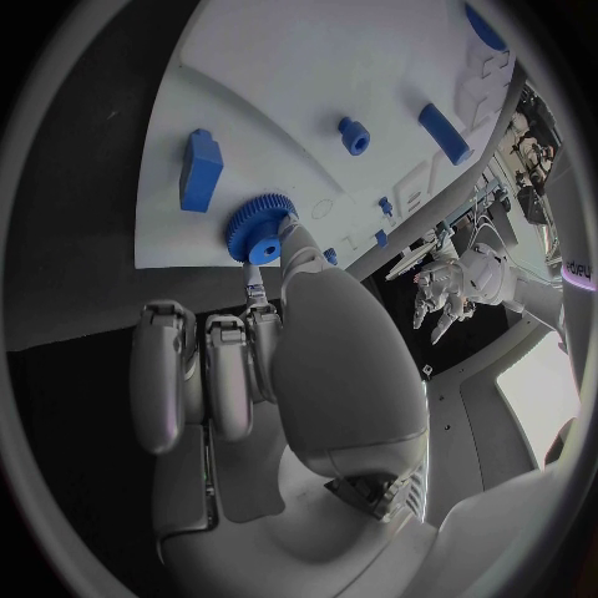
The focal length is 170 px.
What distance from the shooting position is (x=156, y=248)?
93mm

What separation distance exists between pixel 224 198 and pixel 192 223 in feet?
0.087

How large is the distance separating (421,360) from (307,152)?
10.277ft

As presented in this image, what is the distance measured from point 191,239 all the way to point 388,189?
21.0cm

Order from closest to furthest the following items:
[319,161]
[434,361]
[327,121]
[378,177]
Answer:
1. [327,121]
2. [319,161]
3. [378,177]
4. [434,361]

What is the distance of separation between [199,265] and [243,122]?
10.7 cm

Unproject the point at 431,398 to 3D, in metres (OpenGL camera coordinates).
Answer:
(1.990, -1.150, -1.785)

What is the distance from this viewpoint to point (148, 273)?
0.109 m

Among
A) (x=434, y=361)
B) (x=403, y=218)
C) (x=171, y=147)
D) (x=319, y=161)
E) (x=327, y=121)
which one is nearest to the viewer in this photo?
(x=171, y=147)

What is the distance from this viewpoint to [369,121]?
8.0 cm

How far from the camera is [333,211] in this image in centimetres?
16.1

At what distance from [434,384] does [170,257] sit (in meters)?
3.153

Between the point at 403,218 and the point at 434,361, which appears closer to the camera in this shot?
the point at 403,218

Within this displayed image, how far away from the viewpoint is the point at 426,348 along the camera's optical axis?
2.181 metres

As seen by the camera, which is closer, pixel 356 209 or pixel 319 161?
pixel 319 161

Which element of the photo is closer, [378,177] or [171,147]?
[171,147]

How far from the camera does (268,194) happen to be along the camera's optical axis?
0.106 meters

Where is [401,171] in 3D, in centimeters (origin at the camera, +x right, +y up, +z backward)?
(12.1, 11.5, -14.5)

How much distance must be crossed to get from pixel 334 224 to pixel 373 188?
0.056m

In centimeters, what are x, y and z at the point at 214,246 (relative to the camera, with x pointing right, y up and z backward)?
(-6.5, 3.5, -12.6)

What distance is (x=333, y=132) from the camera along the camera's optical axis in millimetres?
80

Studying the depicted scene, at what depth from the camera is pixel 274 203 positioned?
104mm

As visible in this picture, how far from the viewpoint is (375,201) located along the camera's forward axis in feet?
0.589
